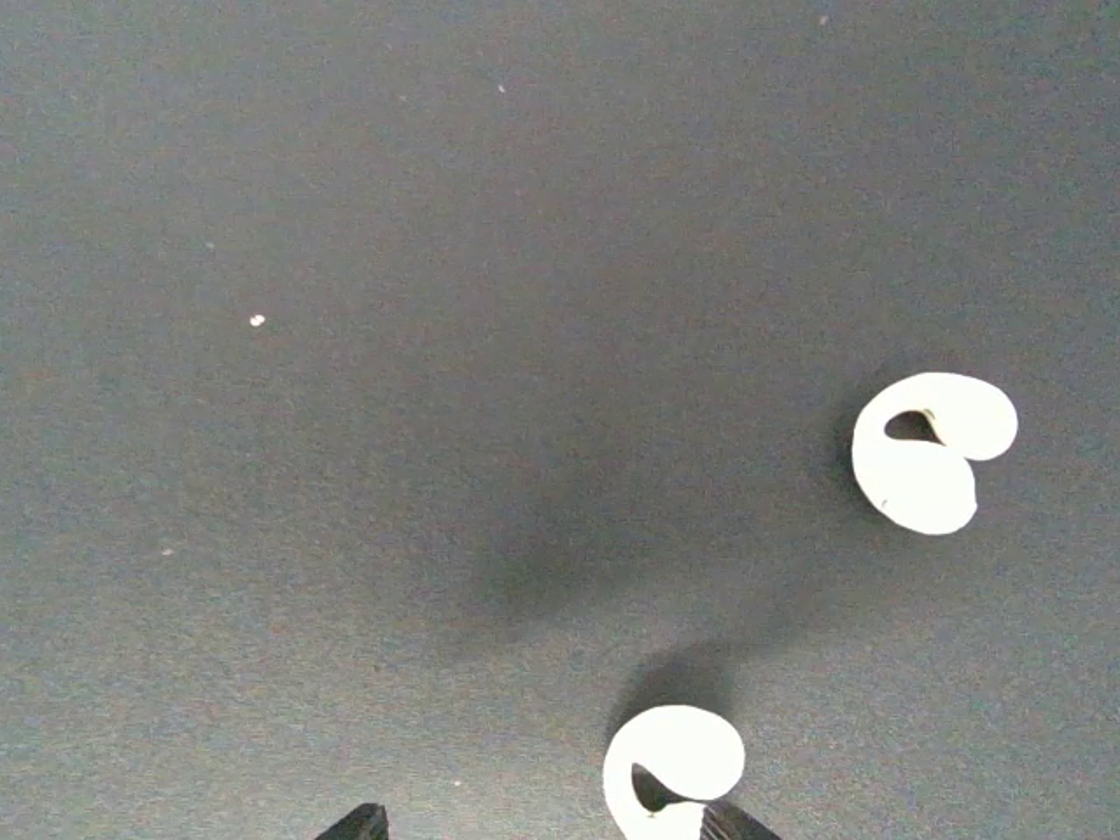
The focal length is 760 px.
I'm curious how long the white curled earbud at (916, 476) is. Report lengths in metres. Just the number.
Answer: 0.028
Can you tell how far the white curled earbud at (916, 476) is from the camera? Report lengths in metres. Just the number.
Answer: 0.130
